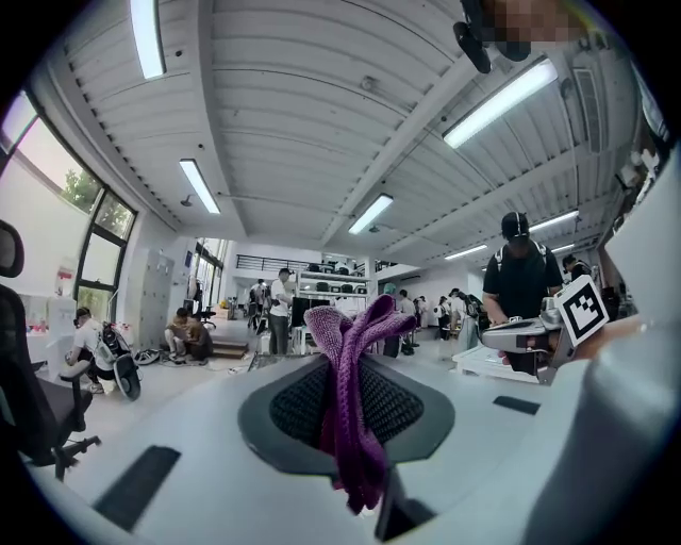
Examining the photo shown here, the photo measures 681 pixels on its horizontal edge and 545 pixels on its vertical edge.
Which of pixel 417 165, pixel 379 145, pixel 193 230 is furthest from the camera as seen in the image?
pixel 193 230

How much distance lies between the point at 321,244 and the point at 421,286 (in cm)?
366.3

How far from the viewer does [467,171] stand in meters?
1.695

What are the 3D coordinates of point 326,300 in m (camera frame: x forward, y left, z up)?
(2.889, 0.267, -0.495)

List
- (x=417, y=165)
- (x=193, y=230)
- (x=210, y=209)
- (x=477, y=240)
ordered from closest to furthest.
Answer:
(x=417, y=165), (x=210, y=209), (x=193, y=230), (x=477, y=240)

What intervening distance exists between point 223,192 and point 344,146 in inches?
80.37

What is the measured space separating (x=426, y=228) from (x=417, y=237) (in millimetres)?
348

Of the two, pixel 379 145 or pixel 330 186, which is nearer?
pixel 379 145

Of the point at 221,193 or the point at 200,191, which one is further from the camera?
the point at 221,193

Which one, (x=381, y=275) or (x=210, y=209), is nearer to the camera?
(x=210, y=209)

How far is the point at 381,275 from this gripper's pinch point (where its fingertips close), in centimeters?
519.1

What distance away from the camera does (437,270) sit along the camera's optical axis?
5146 millimetres

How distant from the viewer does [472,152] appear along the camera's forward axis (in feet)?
4.510

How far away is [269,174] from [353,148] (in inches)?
48.04

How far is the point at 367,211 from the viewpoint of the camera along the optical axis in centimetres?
232.1

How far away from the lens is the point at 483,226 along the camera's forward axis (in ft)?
9.667

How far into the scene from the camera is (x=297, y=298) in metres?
2.487

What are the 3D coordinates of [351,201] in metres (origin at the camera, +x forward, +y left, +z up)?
(2.455, -0.174, 1.154)

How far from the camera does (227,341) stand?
2970 millimetres

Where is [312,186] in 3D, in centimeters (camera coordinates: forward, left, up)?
(229.3, 44.0, 134.0)

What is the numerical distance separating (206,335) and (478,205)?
513.3 centimetres

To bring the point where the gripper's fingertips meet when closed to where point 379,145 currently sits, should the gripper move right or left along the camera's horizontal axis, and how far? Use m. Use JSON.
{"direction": "right", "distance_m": 0.436}

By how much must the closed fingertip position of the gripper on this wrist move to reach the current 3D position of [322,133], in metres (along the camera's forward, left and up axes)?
(1.311, 0.202, 1.575)

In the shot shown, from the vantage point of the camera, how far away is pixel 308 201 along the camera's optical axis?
266.6 cm

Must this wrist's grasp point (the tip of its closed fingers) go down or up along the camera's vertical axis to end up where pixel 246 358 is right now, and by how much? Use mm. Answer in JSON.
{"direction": "down", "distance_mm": 1570}

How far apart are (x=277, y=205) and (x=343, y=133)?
1809 mm

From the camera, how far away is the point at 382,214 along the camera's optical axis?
3018 mm
